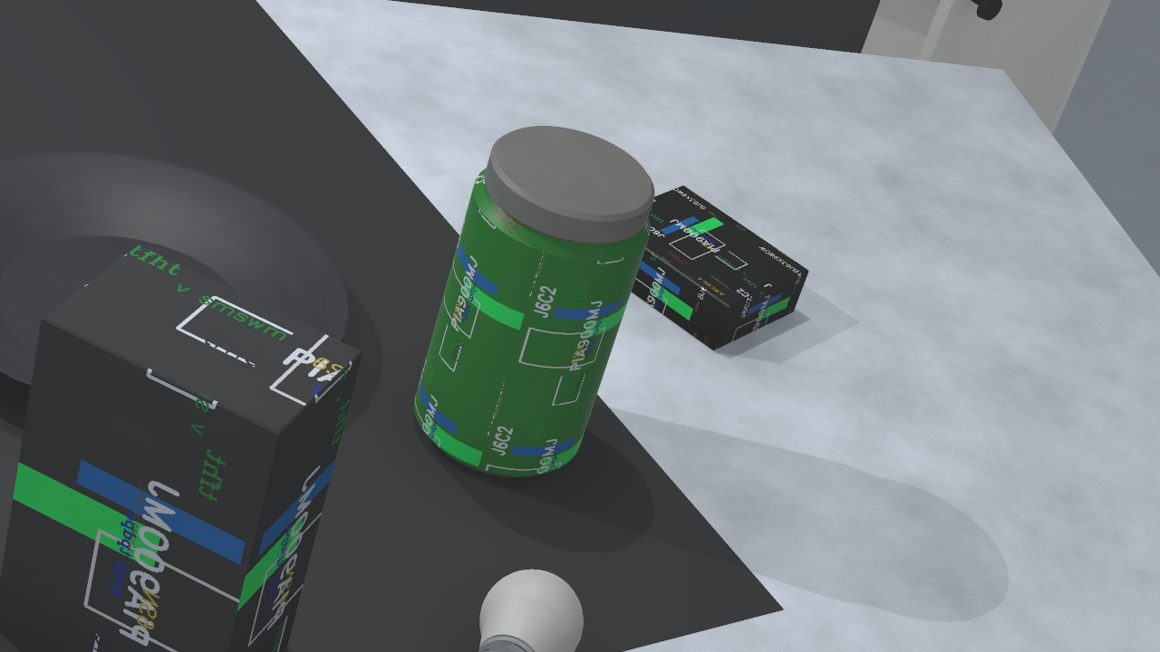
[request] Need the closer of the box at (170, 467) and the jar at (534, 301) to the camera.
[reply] the box
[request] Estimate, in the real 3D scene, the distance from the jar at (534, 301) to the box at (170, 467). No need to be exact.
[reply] 22 cm
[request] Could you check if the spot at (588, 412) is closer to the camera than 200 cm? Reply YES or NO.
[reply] YES
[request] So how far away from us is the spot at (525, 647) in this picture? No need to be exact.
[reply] 89 cm
